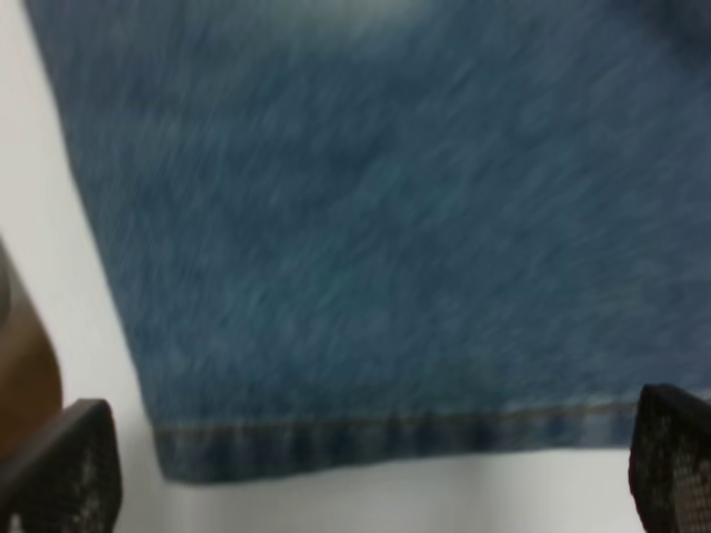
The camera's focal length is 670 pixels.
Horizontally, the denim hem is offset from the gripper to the left.
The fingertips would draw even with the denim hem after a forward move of 2.2 inches.
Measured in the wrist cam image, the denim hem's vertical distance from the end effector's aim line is 1.7 inches down.
